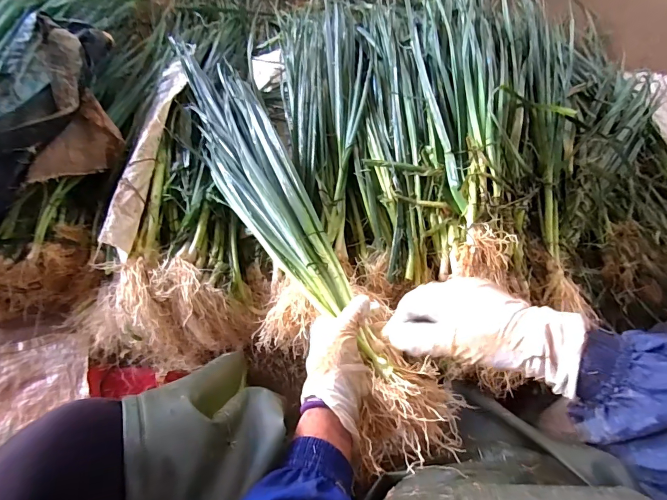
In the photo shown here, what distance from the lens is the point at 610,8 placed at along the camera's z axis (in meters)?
1.24

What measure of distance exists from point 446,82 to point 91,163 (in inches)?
27.17

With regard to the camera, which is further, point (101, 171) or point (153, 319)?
point (101, 171)

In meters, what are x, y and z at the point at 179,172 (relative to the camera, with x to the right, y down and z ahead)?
(-0.274, -0.137, 0.690)

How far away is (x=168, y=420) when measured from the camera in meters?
0.27

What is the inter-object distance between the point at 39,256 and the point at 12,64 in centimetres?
34.6

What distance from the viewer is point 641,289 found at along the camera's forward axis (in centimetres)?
65.3

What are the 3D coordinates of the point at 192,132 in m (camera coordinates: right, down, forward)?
(-0.263, -0.219, 0.727)

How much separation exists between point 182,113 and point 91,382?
0.51 m

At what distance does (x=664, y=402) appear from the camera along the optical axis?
9.46 inches

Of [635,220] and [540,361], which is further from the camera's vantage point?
[635,220]

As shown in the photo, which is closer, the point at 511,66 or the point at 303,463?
the point at 303,463

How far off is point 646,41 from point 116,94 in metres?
1.53

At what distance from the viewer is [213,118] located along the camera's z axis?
28.88 inches

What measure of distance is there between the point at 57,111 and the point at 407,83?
2.201ft

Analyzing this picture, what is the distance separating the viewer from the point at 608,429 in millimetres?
259

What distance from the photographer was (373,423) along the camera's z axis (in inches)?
14.37

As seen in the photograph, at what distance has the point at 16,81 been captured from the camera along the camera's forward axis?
70.0 centimetres

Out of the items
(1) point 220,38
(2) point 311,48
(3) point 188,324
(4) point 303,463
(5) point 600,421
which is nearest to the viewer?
(5) point 600,421

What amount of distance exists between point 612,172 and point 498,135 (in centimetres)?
25.2

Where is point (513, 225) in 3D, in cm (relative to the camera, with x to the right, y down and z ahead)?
(25.6, -3.4, 55.3)

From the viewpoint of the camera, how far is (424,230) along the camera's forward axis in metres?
0.58

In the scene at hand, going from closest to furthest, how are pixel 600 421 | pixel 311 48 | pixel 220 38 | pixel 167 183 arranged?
pixel 600 421 < pixel 167 183 < pixel 311 48 < pixel 220 38
